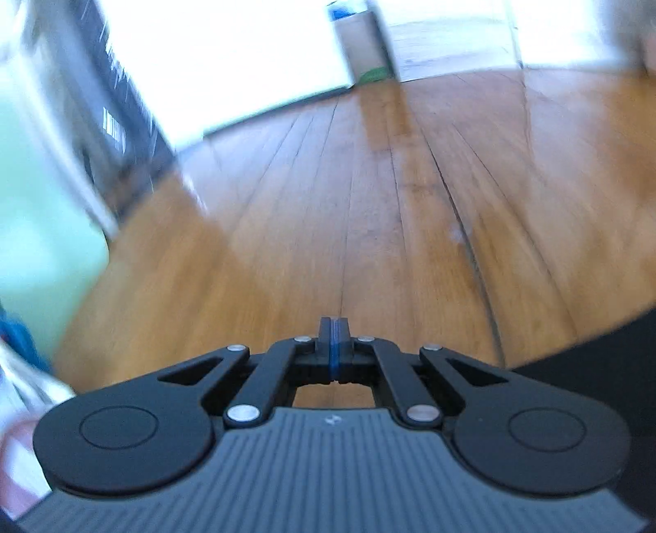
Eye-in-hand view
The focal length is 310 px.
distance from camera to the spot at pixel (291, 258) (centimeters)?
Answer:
35 cm.
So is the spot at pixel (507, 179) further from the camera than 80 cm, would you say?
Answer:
No.
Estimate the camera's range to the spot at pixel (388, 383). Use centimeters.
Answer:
8 cm.
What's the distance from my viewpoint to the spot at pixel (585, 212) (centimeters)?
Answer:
25 cm.
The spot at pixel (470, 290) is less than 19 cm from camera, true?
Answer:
No.
